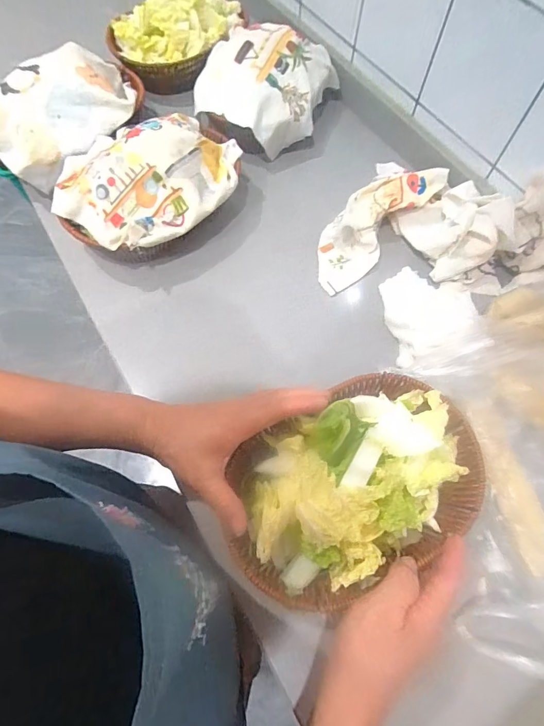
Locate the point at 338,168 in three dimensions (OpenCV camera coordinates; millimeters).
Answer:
(98, -287, 592)

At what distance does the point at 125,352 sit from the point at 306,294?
0.234 meters

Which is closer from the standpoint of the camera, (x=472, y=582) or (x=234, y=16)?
(x=472, y=582)

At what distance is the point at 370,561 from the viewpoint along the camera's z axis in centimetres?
31.2

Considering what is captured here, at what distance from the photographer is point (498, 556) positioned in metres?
0.377

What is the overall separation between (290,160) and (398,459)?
47.2cm

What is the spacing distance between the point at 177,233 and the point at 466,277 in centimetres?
35.9

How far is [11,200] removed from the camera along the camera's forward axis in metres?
0.529

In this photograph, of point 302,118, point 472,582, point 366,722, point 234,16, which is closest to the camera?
point 366,722

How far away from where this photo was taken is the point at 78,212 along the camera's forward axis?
1.443 feet

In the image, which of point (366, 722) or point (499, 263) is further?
point (499, 263)

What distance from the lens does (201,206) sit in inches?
18.54

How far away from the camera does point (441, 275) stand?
50.4 cm

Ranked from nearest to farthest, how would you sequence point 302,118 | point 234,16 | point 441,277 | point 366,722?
point 366,722 < point 441,277 < point 302,118 < point 234,16

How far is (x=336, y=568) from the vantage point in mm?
319

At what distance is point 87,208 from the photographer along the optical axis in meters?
0.436

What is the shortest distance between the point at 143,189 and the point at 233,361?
220mm

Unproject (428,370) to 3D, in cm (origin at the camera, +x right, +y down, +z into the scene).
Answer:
(15.9, 0.8, 41.0)

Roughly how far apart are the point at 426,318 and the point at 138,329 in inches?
13.67

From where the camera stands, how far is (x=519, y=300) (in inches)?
17.88

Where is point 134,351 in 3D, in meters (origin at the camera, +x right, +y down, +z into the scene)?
(-0.166, -0.014, 0.487)

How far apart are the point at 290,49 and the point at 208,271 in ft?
1.134

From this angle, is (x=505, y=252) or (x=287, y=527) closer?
(x=287, y=527)
